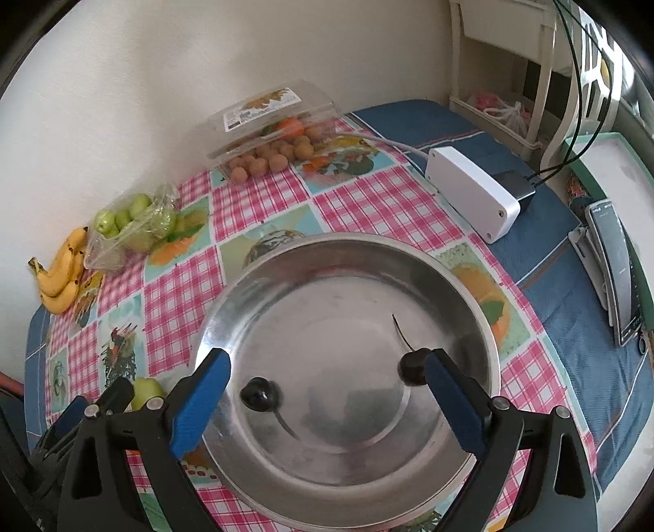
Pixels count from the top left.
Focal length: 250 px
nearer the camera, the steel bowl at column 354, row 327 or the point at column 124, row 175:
the steel bowl at column 354, row 327
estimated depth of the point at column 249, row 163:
30.1 centimeters
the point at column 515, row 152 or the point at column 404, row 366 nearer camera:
the point at column 404, row 366
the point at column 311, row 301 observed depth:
21.9 centimeters
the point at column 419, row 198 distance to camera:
25.5 centimeters
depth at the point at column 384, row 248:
19.8 centimeters
